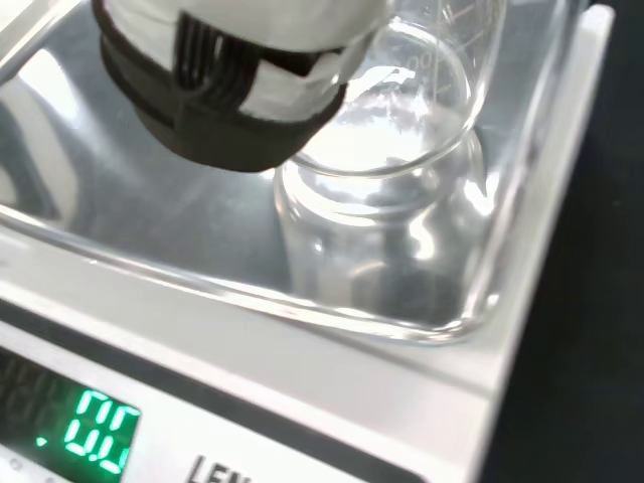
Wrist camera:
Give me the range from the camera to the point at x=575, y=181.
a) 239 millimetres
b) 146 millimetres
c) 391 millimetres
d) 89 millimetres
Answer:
a) 239 millimetres
